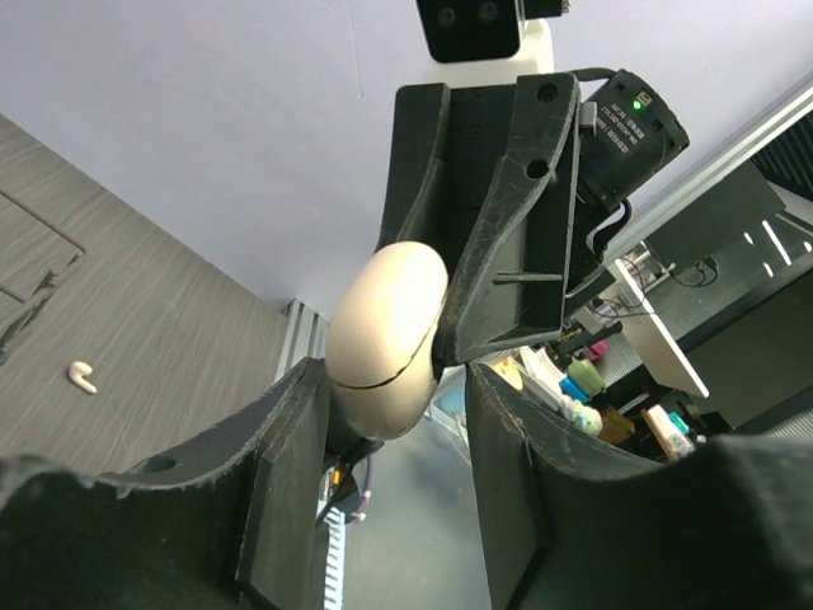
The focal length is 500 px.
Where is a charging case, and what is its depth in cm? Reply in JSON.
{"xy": [388, 337], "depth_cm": 11.7}
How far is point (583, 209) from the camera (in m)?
0.307
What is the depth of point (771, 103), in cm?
69.2
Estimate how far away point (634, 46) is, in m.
0.634
